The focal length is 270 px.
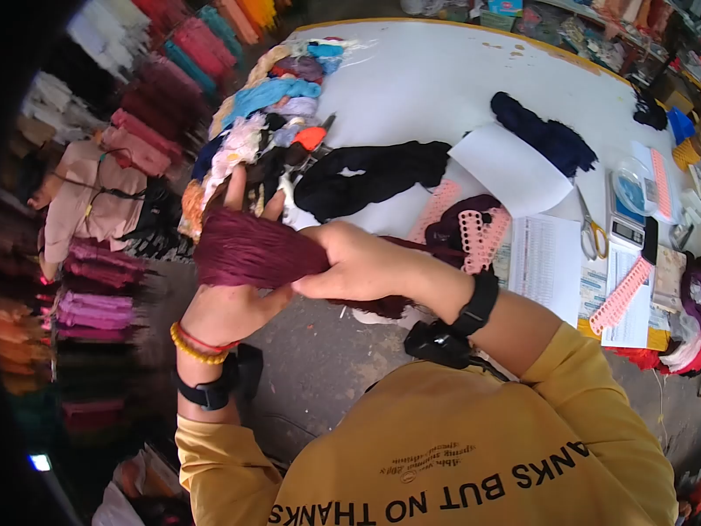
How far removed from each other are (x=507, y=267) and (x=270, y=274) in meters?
0.569

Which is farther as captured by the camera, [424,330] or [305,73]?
[305,73]

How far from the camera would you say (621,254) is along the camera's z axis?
1.544 ft

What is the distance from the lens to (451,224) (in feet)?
1.960

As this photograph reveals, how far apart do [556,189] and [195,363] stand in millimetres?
779

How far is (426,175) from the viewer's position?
64.7cm

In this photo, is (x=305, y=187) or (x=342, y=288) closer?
(x=342, y=288)

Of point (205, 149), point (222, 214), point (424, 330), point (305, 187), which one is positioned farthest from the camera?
point (205, 149)

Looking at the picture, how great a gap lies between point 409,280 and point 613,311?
2.273ft

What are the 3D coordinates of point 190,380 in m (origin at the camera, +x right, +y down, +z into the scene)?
(-0.156, 0.106, 0.204)

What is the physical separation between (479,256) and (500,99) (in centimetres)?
49.7

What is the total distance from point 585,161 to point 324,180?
2.578ft

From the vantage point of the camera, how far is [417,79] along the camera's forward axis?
0.732 metres

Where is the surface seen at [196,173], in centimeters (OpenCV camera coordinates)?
(-54.1, -30.0, 78.6)

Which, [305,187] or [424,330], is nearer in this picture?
[424,330]

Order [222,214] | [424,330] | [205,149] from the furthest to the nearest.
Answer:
[205,149]
[424,330]
[222,214]

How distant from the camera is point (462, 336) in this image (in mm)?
232

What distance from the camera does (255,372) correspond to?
272mm

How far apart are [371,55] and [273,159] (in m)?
0.605

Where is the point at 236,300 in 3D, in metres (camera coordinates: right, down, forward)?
(-0.096, 0.030, 0.209)

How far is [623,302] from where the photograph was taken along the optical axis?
0.445 metres

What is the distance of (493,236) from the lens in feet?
1.902

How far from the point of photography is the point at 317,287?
8.68 inches
